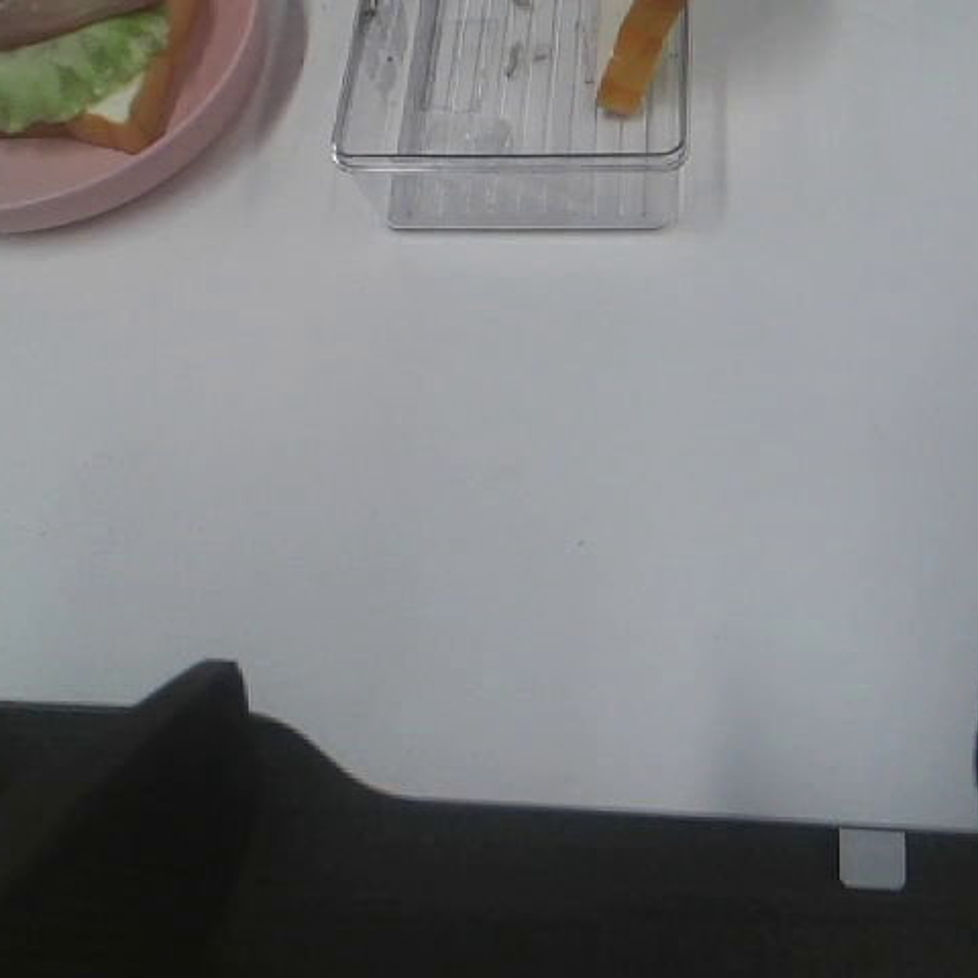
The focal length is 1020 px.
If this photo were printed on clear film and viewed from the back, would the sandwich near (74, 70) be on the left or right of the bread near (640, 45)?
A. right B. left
A. right
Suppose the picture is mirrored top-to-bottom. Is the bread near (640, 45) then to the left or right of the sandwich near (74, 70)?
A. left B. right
B. right
